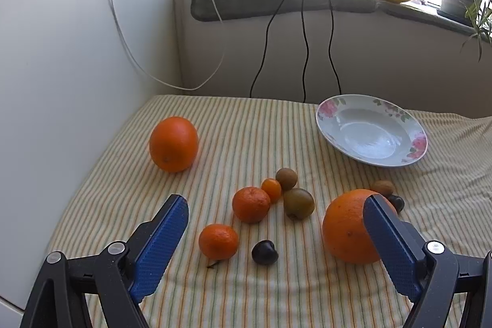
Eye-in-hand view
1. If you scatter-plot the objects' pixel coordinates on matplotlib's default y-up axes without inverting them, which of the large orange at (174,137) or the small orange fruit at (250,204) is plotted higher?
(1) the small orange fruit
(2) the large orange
1
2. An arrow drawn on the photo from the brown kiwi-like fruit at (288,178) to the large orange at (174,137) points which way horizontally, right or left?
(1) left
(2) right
1
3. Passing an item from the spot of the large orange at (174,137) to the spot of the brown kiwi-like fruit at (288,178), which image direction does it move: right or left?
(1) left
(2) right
2
